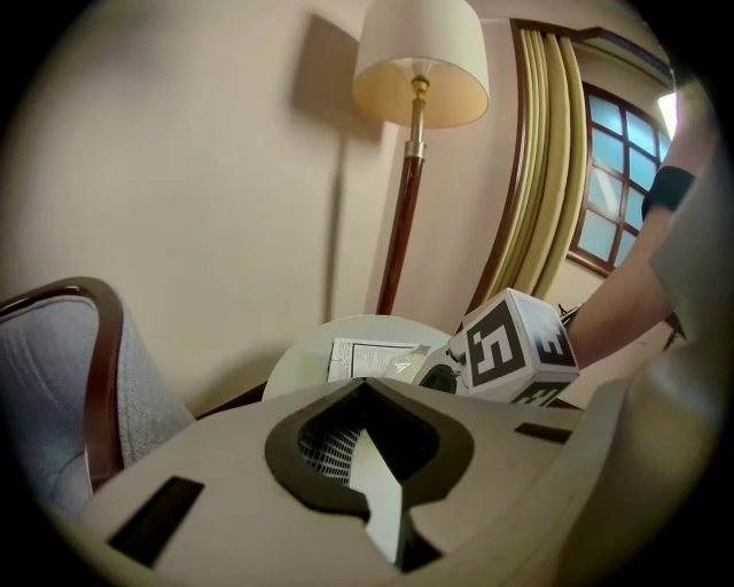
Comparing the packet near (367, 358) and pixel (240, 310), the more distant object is pixel (240, 310).
